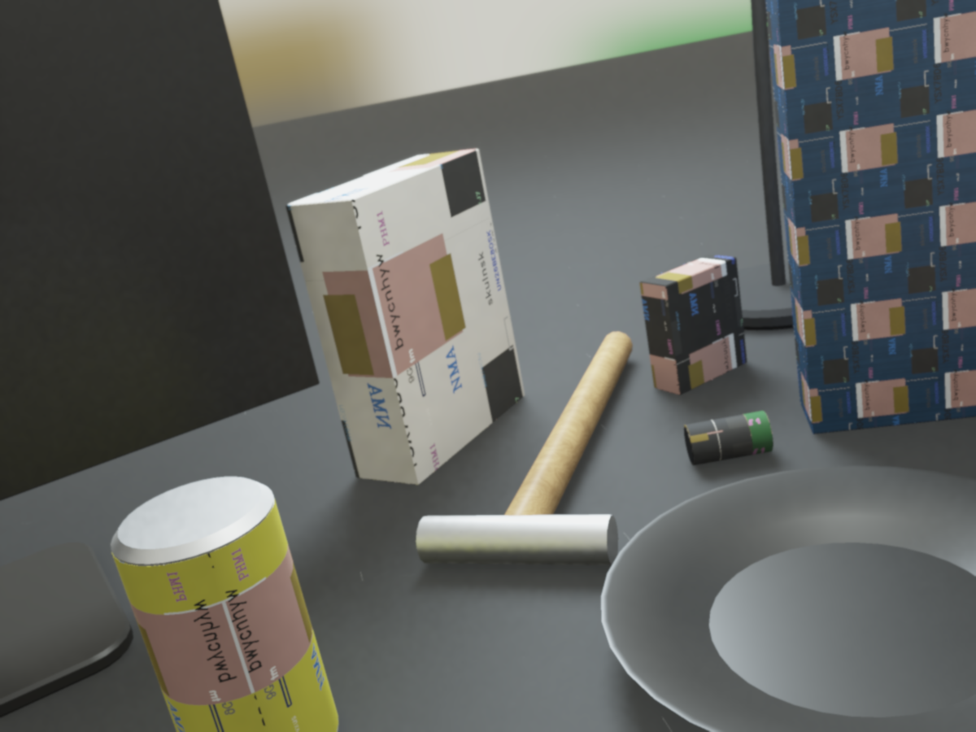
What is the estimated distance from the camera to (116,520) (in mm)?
699

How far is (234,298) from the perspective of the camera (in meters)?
0.598

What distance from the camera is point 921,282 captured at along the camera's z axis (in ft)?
1.893

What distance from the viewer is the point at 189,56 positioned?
21.91 inches

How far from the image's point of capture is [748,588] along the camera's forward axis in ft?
1.554

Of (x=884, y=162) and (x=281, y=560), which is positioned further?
(x=884, y=162)

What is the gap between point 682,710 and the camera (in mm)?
376

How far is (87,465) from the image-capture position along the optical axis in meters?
0.571

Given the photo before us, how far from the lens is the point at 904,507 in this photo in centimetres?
49.8

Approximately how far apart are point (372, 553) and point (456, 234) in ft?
0.777

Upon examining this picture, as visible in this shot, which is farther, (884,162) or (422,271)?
(422,271)

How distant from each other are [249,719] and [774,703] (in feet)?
0.698

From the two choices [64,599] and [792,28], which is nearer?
[792,28]

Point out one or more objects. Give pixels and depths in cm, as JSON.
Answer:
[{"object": "box", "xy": [694, 323], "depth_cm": 71.4}, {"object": "battery", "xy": [728, 437], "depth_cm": 59.7}]

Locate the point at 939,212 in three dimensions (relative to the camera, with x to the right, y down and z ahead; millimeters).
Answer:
(262, -89, 561)

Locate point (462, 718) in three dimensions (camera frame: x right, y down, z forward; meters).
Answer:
(-0.011, 0.156, 0.430)

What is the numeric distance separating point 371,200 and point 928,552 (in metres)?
0.374

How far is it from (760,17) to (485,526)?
505 millimetres
